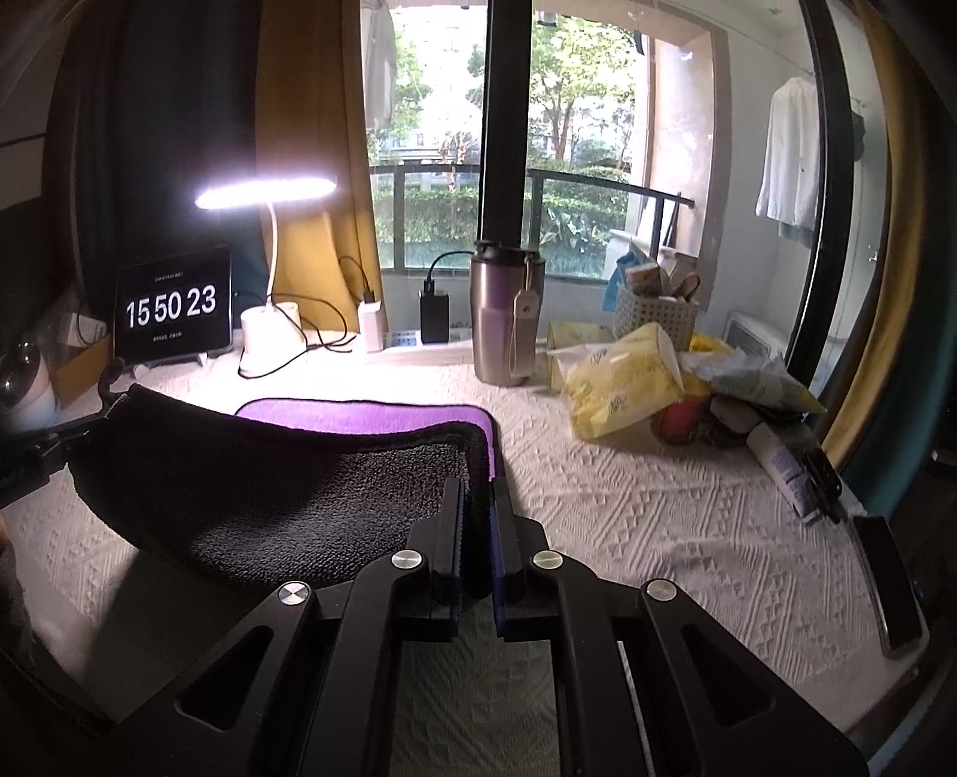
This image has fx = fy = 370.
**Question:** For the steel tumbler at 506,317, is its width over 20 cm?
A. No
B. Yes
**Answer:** A.

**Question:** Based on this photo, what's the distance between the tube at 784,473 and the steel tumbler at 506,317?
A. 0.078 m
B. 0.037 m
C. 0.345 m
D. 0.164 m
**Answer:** C.

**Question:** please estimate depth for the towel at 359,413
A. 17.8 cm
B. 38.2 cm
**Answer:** B.

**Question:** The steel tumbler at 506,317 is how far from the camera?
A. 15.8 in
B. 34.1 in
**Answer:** A.

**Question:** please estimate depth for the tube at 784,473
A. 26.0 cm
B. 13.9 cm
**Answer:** A.

